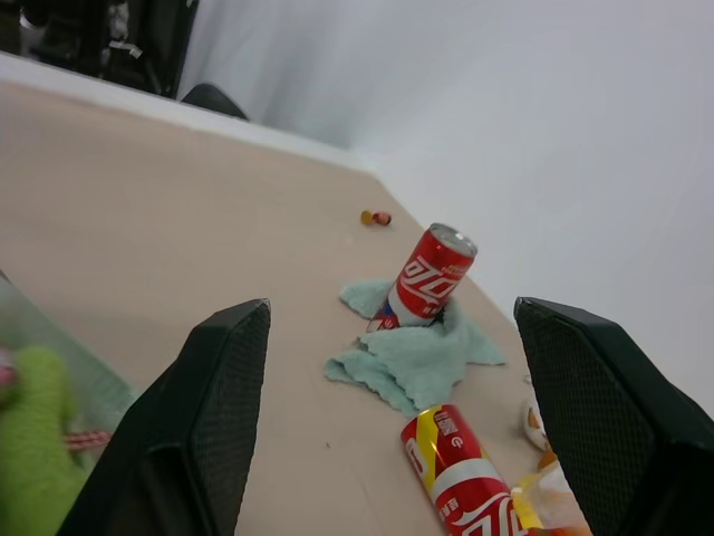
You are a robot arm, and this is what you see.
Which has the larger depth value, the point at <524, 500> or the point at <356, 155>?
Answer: the point at <356, 155>
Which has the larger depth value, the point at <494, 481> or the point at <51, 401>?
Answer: the point at <494, 481>
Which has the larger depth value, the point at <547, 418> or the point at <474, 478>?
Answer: the point at <474, 478>
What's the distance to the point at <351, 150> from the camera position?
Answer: 1.016 meters
